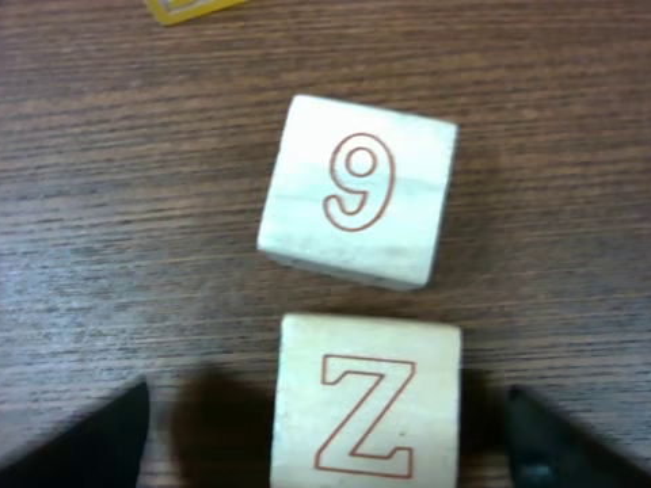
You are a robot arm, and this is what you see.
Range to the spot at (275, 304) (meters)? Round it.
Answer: ~0.11 meters
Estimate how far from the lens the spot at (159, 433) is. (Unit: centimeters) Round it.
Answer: ~10 centimeters
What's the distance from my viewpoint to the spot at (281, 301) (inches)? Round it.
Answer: ~4 inches
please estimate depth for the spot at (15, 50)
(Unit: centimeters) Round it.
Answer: ~12 centimeters
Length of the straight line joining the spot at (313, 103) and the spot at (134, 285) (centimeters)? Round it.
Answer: ~6 centimeters
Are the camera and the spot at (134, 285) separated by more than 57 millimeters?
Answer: yes
